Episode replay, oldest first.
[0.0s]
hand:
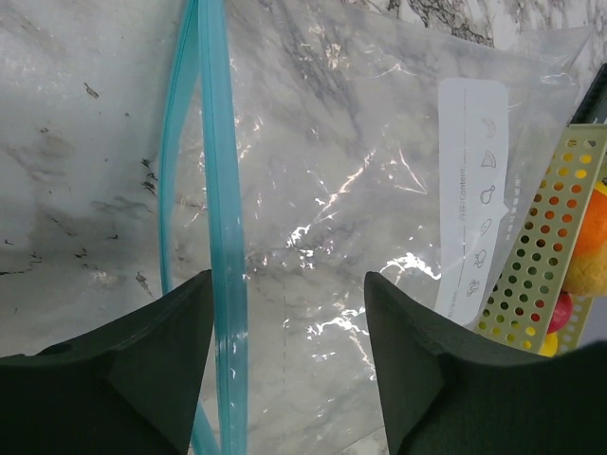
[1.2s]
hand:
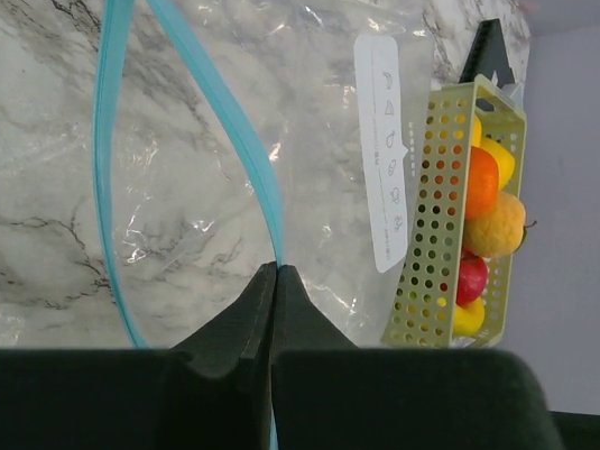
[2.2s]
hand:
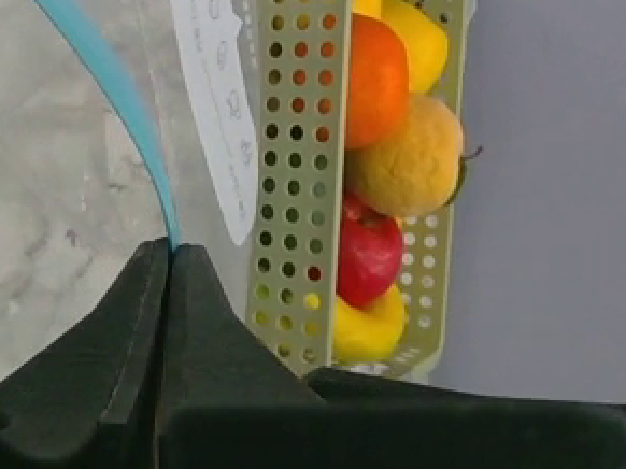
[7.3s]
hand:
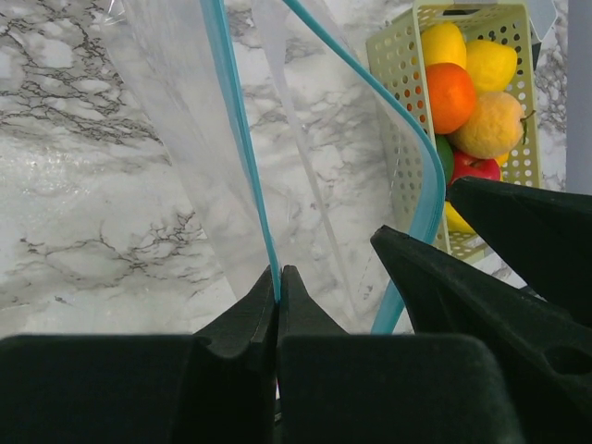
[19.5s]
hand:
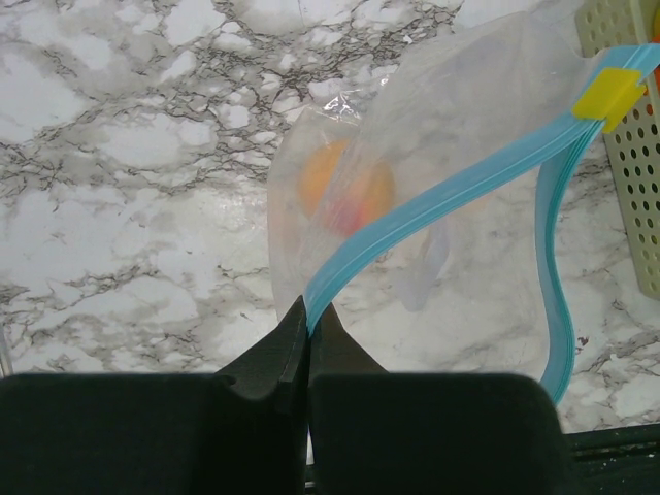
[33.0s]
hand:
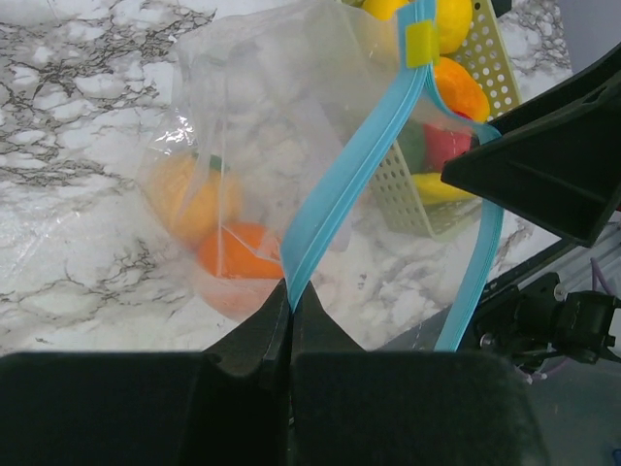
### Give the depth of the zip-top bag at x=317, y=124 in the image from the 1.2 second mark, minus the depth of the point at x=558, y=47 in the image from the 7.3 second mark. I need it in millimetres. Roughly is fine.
-292

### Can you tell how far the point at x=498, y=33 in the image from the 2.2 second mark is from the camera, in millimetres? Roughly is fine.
929

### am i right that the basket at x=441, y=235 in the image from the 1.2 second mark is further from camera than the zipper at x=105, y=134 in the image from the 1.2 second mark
yes

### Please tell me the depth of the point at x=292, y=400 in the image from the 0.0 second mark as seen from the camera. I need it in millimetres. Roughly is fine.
268

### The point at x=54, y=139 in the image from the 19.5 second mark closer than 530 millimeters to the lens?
yes

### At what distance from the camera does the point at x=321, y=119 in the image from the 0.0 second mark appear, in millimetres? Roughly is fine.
219

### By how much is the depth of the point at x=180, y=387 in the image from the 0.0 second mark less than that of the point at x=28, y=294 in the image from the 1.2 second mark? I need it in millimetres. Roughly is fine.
102

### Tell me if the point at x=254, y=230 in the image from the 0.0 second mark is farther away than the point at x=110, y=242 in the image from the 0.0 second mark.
yes

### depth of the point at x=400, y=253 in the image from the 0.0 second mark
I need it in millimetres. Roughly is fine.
312

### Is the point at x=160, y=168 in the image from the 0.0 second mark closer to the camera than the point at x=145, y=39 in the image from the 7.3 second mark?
yes

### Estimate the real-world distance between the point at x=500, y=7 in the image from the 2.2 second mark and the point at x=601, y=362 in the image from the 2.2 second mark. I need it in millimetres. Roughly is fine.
383

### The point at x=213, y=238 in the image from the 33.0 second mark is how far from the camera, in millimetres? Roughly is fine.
330

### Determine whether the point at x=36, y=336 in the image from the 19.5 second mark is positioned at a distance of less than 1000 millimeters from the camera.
yes

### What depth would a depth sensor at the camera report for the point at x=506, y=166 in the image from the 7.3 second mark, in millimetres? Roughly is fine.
520

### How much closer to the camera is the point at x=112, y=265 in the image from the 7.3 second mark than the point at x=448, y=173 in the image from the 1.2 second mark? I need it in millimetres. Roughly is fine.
115

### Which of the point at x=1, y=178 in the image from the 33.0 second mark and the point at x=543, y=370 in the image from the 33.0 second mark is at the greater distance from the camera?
point at x=543, y=370 in the image from the 33.0 second mark

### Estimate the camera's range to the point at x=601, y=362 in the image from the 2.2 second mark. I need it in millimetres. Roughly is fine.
884

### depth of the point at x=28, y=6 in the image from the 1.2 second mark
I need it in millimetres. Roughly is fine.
193

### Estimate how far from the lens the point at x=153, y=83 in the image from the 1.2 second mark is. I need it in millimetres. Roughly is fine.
244

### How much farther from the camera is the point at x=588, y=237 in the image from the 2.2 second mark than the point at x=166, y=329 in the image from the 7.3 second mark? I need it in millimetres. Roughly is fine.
551

